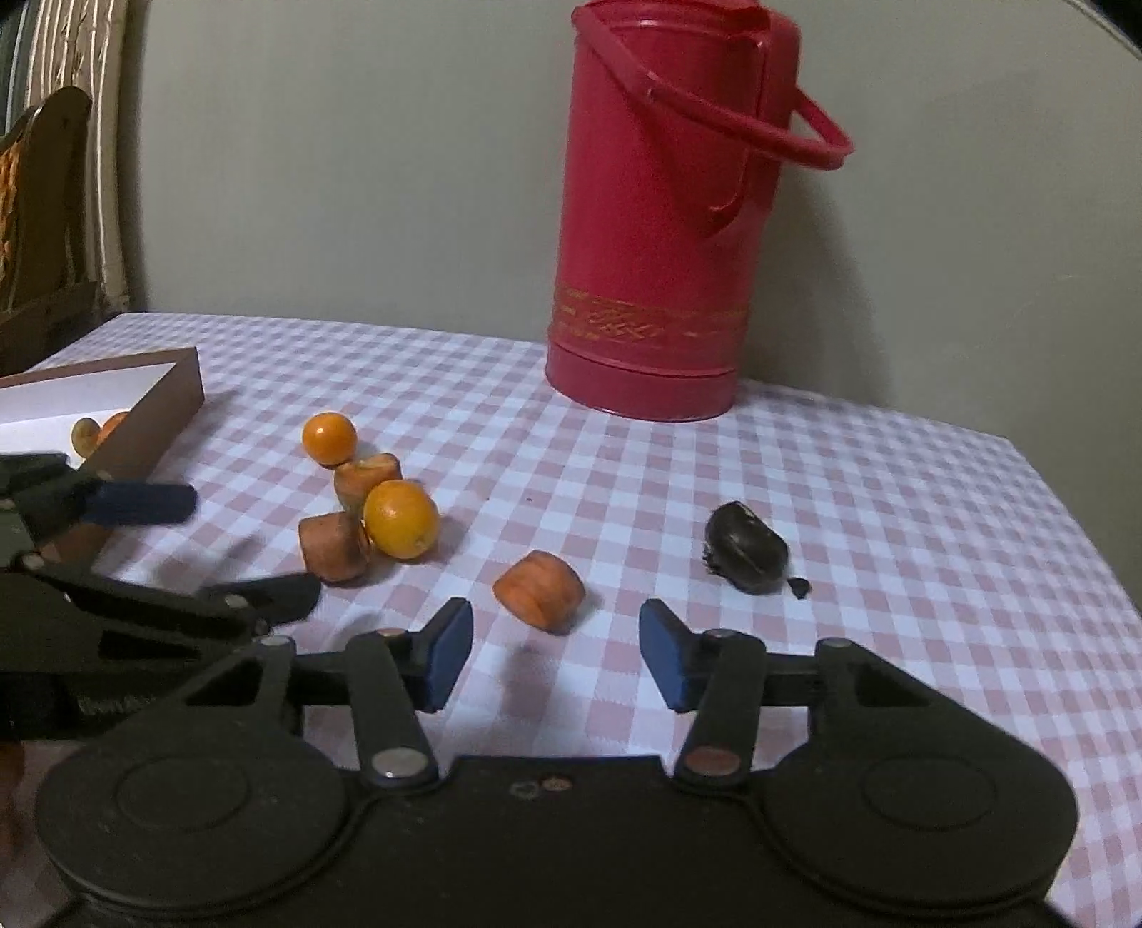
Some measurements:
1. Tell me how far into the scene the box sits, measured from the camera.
28 cm.
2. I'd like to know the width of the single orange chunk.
3 cm.
